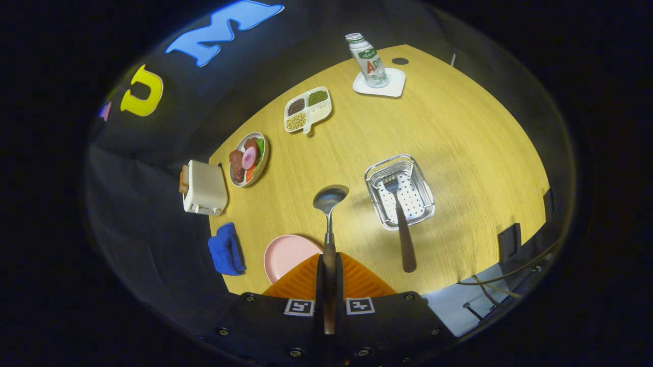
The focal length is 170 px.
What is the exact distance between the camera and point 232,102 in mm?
511

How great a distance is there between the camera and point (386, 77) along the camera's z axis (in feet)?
1.083

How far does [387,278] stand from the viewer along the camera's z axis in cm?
26.6

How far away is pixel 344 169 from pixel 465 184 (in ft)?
0.831

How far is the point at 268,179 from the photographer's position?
456 millimetres

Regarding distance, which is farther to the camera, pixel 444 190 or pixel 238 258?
pixel 238 258

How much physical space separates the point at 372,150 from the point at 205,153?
88.1 centimetres

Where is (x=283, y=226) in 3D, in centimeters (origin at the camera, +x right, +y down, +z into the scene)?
(-11.8, 10.3, 39.7)

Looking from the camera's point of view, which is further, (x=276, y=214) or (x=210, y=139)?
(x=210, y=139)

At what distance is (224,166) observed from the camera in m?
0.615

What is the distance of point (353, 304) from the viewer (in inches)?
2.47

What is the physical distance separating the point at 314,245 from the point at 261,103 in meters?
0.659

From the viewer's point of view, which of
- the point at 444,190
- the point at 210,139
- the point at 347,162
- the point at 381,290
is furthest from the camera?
the point at 210,139

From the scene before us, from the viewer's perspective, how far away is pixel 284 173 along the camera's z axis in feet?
1.423

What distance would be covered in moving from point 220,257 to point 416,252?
0.554 meters

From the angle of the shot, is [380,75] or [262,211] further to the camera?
[262,211]

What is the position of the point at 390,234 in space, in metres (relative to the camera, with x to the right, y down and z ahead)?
(0.110, 0.094, 0.286)

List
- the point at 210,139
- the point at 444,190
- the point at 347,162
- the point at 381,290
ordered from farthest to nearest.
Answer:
the point at 210,139 > the point at 347,162 > the point at 444,190 > the point at 381,290

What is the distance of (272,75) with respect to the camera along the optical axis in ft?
1.503

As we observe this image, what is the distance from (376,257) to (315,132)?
37.1 cm

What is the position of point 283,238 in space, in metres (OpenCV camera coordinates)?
(-0.110, 0.129, 0.367)

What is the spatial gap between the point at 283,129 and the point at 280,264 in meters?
0.450

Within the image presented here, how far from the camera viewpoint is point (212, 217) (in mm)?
582
